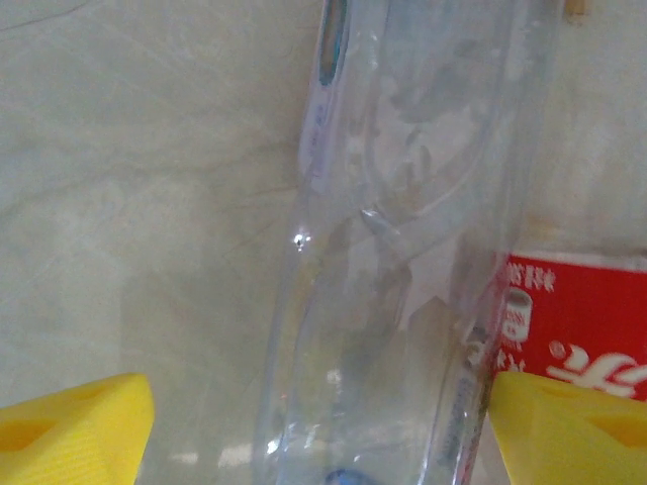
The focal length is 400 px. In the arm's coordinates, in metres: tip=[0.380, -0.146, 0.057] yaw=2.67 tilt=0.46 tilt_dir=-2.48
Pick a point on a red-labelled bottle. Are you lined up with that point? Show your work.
Red-labelled bottle: pixel (576, 323)
Where the gripper would land: (297, 347)
Offset right in the picture ≈ 0.058 m
Offset up in the picture ≈ 0.016 m
Picture right, in the arm's axes = (cos(yaw), sin(yaw)) = (cos(2.67), sin(2.67)) = (-0.891, 0.454)
Picture up, in the arm's axes = (-sin(yaw), cos(yaw)) = (-0.454, -0.891)
Move = offset right × picture right + offset up × picture up = 0.058 × (-0.891, 0.454) + 0.016 × (-0.454, -0.891) = (-0.059, 0.012) m
New position = tip + move = (0.380, -0.146) + (-0.059, 0.012) = (0.321, -0.134) m
Distance to move = √((-0.059)² + 0.012²) = 0.060 m
Lined up (within 0.02 m)? 0.060 ≥ 0.02, so no
